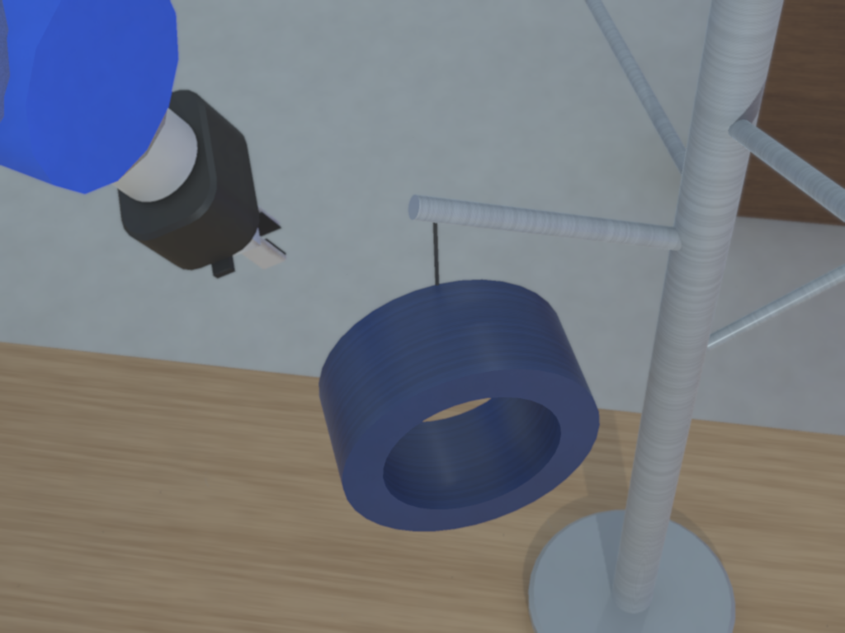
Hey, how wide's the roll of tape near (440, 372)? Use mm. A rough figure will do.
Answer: 105
